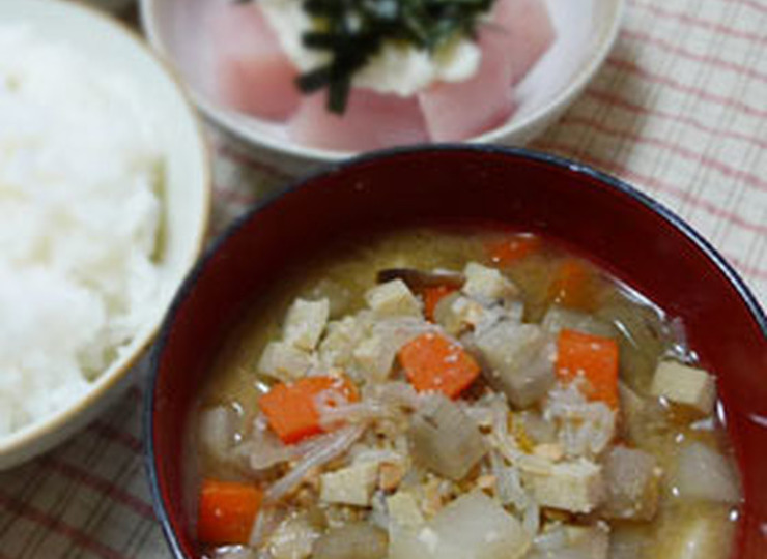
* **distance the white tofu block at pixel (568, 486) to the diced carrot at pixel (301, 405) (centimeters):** 5.6
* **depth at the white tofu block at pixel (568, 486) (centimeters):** 28.2
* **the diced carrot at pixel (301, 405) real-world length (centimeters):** 1.8
